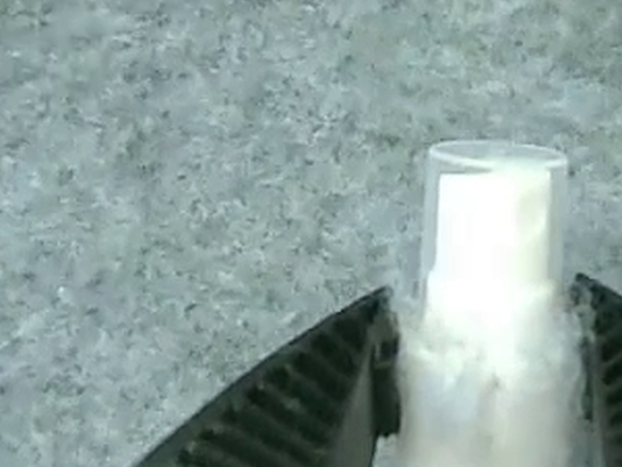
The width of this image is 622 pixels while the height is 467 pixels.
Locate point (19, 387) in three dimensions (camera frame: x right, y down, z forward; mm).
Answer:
(-51, 27, 176)

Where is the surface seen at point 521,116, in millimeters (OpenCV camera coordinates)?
(33, -18, 144)

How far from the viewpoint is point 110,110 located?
170 mm

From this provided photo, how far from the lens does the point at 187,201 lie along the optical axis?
165 mm

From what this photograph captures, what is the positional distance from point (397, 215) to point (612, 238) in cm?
3.5

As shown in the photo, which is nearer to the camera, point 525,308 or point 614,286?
point 525,308

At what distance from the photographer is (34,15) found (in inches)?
6.91

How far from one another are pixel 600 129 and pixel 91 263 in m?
0.091

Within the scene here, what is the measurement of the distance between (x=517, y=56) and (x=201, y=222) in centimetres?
6.1

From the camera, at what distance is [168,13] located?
0.166 meters

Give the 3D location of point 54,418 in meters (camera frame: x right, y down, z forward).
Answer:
(-0.044, 0.032, 0.174)

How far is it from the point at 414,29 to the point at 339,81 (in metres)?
0.015

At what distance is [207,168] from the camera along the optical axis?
163mm

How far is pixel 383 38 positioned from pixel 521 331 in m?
0.066

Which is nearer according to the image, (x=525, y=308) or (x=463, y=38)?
(x=525, y=308)

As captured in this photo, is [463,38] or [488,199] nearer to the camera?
[488,199]

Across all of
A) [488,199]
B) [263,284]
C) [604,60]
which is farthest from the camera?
[263,284]

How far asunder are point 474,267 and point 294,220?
59 mm

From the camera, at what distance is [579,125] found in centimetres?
14.1

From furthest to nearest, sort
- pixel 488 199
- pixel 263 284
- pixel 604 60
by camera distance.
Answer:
1. pixel 263 284
2. pixel 604 60
3. pixel 488 199

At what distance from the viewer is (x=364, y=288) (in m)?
0.154

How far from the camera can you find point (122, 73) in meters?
0.169

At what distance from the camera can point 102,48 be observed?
0.171 m
